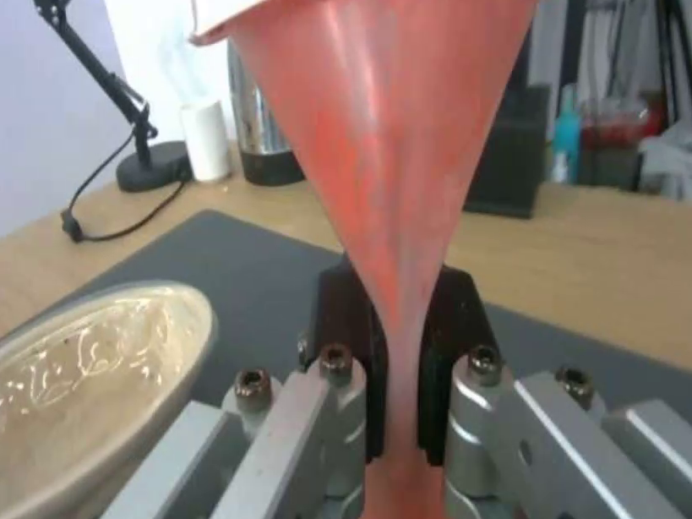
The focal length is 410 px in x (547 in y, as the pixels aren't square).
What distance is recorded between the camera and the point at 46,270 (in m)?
0.56

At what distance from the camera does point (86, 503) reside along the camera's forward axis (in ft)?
0.76

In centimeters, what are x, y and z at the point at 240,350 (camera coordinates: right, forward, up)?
(-9.9, 38.5, -6.4)

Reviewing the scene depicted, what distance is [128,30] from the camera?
1.01 meters

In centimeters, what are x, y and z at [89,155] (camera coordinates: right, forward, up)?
(-68.0, 109.1, 20.6)

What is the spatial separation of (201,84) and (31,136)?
17.80 inches

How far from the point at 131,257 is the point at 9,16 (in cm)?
71.2

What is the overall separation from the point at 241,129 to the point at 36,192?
71.8 cm

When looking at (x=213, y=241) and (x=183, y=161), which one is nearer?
(x=213, y=241)

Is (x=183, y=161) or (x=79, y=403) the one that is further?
(x=183, y=161)

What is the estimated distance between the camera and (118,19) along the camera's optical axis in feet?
3.34

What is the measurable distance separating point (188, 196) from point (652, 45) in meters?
2.58

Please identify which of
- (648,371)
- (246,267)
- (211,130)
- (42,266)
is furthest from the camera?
(211,130)

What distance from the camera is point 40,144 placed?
3.340 feet

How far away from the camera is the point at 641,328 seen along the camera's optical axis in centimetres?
34.0

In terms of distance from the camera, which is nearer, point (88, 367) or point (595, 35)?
point (88, 367)

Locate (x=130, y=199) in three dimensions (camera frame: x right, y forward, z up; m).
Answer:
(-0.375, 0.717, 0.079)

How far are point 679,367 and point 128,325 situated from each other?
0.43 metres

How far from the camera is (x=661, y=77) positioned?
78.35 inches

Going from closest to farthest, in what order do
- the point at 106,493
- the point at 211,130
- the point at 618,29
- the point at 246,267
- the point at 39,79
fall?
the point at 106,493
the point at 246,267
the point at 211,130
the point at 39,79
the point at 618,29

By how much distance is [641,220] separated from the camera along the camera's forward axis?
0.46 m

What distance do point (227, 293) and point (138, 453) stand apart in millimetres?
223

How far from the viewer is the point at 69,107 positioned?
103.4cm
